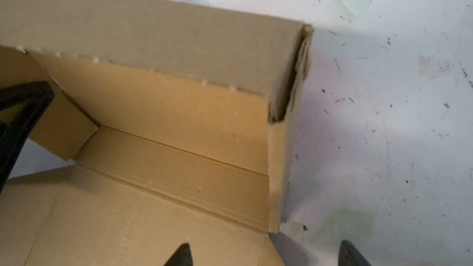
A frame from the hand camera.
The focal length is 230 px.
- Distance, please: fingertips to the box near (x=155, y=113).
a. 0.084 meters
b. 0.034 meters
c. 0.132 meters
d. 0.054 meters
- c
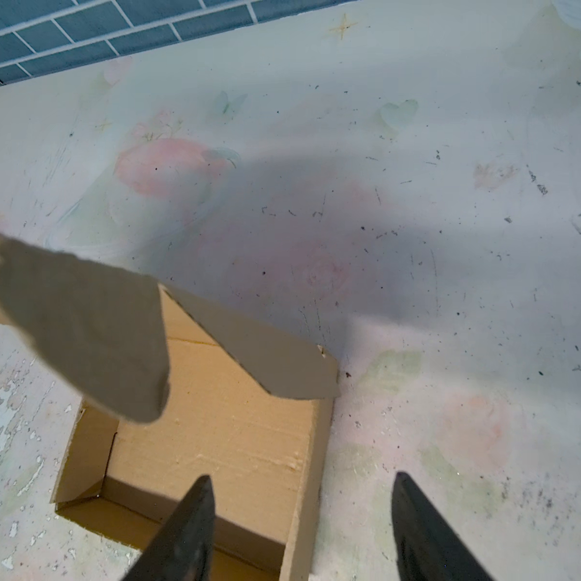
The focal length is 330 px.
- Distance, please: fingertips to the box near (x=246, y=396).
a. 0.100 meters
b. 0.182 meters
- b
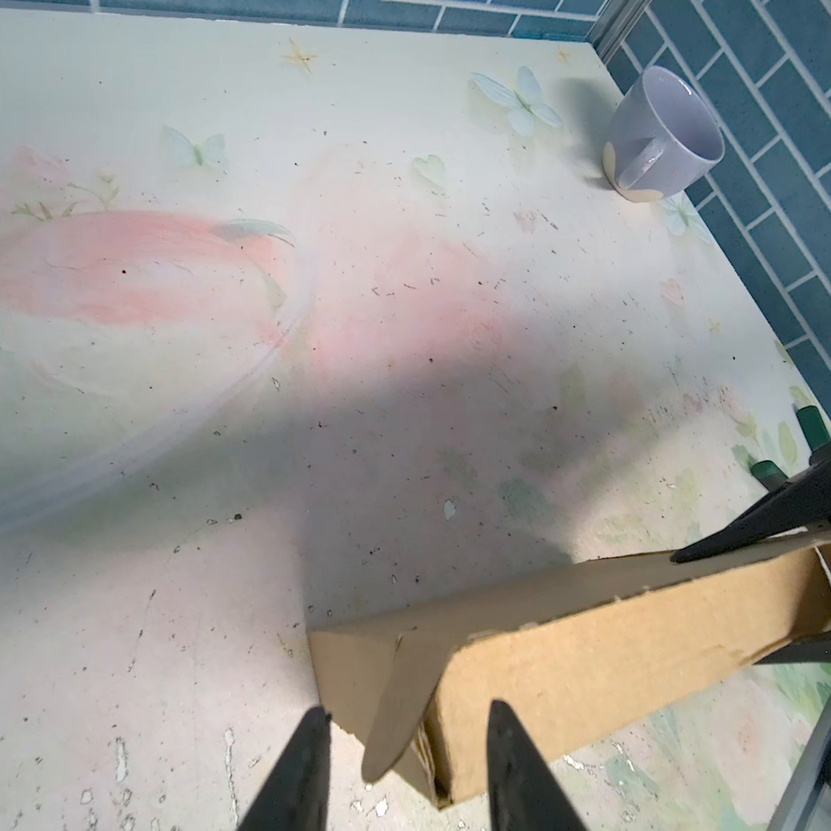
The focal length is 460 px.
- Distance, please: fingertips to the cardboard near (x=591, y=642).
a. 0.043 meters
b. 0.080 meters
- b
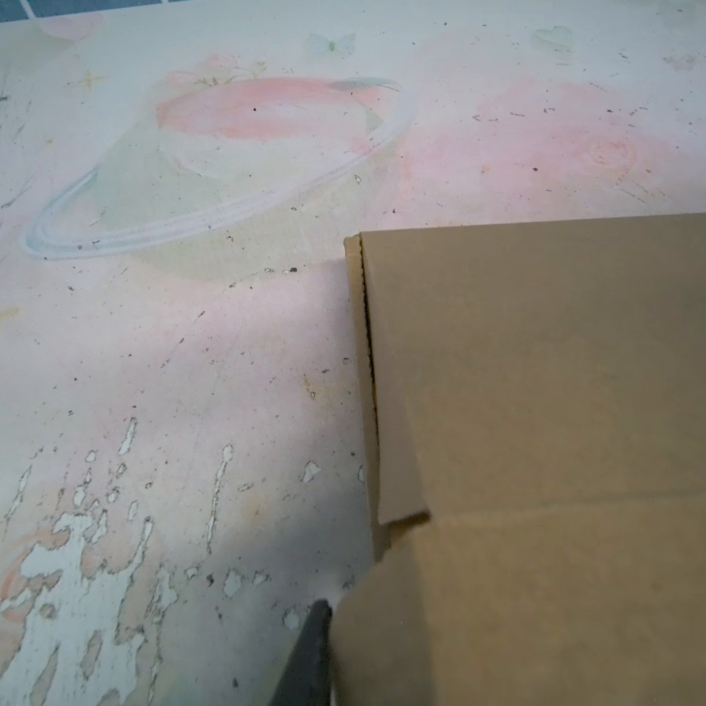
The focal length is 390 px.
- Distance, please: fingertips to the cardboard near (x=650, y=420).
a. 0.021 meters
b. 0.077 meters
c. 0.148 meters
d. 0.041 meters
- b
